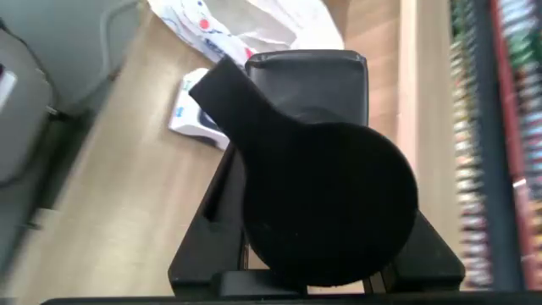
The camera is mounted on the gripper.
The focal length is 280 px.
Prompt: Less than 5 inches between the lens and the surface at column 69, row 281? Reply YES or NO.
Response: NO

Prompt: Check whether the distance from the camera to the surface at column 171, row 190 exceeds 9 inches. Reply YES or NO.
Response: YES

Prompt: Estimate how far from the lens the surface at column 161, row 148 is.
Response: 15 inches

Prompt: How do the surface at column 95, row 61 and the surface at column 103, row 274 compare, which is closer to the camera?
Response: the surface at column 103, row 274

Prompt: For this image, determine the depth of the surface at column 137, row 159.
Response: 14 inches

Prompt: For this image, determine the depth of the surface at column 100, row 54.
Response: 38 inches

